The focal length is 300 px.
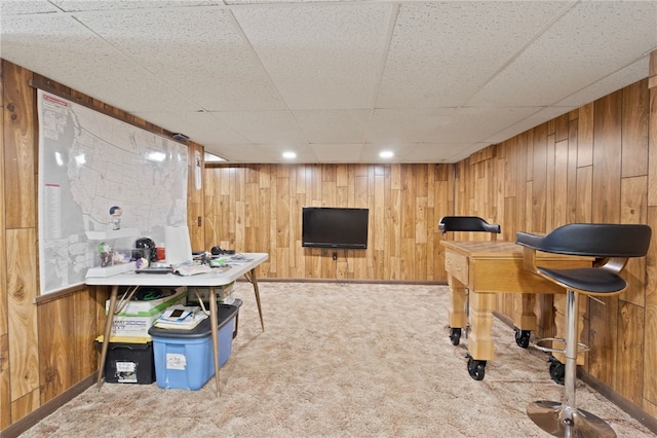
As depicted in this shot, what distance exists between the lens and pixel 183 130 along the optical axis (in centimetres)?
300

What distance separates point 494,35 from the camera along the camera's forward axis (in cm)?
138

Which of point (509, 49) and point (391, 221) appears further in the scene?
point (391, 221)

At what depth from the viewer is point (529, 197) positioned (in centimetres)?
298

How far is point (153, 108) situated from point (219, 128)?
654mm

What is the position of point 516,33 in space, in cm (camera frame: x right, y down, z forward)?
(86, -84, 136)

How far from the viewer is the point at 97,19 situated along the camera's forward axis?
1.26 meters

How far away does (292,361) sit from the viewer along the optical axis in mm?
2498

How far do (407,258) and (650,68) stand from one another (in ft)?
12.5

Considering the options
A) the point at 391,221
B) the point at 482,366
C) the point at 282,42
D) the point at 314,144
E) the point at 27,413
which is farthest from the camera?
the point at 391,221

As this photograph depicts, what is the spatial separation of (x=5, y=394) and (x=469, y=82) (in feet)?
10.5

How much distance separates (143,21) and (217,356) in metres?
1.97

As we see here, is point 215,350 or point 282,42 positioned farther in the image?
point 215,350

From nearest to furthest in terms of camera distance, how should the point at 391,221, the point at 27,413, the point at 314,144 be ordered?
the point at 27,413 → the point at 314,144 → the point at 391,221

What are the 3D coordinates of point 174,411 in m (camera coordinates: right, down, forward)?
(-0.97, 1.20, 1.86)

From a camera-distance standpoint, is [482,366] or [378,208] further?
[378,208]

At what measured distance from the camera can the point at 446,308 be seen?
3855 mm

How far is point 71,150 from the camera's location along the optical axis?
198cm

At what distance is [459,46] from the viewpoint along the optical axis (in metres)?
1.48

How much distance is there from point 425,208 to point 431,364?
310cm

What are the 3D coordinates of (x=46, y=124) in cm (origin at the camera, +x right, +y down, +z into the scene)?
(-173, -58, 183)

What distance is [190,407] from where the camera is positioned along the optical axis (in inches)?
74.9

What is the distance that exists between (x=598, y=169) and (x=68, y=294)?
3774 millimetres
